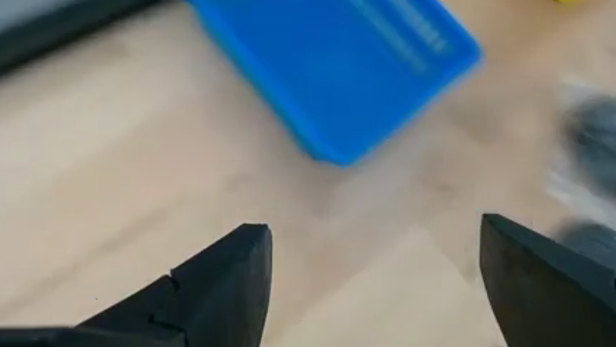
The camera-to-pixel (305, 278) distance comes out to 264 millimeters.
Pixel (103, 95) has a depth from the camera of 277 millimeters.
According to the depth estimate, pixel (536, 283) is 80 millimeters from the camera.
